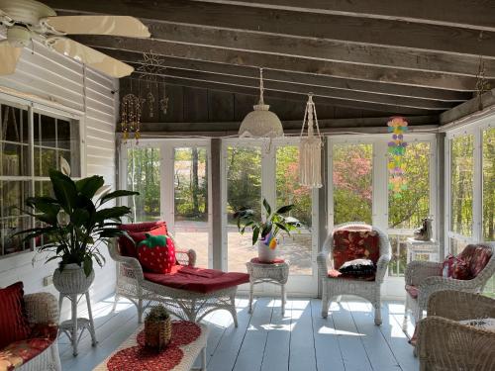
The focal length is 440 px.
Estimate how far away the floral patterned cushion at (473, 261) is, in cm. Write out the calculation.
Edge pixels: (492, 250), (466, 277)
Actual size ≈ 31.6 cm
Apparent size = sqrt((492 - 466)^2 + (277 - 250)^2) = 37 px
Distance from the camera = focal length * actual size / apparent size = 440 * 31.6 / 37 = 375.8 cm
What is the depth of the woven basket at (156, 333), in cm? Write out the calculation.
Edge pixels: (158, 319), (158, 350)
Actual size ≈ 19.0 cm
Apparent size = 350 - 319 = 31 px
Distance from the camera = focal length * actual size / apparent size = 440 * 19.0 / 31 = 269.7 cm
